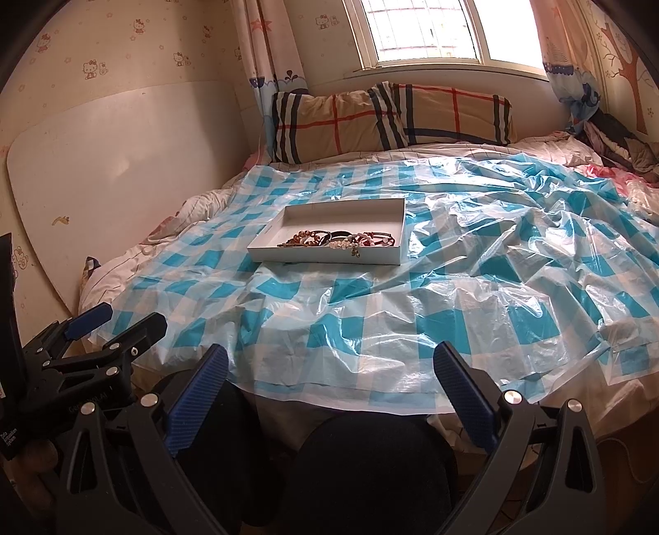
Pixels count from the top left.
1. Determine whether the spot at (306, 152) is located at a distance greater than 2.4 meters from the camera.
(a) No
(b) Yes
a
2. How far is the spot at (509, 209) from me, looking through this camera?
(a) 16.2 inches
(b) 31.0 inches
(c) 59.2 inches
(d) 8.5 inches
a
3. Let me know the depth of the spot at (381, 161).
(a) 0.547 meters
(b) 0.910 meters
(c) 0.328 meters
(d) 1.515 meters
b
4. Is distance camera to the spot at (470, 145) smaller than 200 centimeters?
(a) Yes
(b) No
a
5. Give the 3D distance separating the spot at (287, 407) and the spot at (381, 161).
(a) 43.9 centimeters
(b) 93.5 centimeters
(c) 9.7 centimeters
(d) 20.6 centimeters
b
